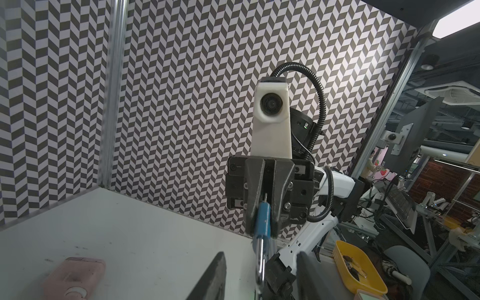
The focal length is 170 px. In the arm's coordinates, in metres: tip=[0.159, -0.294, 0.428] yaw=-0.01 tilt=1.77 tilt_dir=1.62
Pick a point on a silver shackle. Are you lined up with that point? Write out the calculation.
Silver shackle: pixel (260, 257)
Going straight down, the gripper lands: below the picture
Error right in the picture ≈ 0.003 m
Error up in the picture ≈ 0.009 m
Picture right, in the arm's axes = (cos(yaw), sin(yaw)) = (cos(-0.01), sin(-0.01)) = (1.000, -0.010)
Picture up, in the arm's axes = (-sin(yaw), cos(yaw)) = (0.010, 1.000)
Move = error right * picture right + error up * picture up = 0.003 * (1.000, -0.010) + 0.009 * (0.010, 1.000) = (0.003, 0.009) m
Target = tip + move = (0.159, -0.294) + (0.003, 0.009) = (0.162, -0.285) m
Length of the move = sqrt(0.003^2 + 0.009^2) = 0.009 m
Lined up (within 0.02 m)? 0.009 < 0.02, so yes
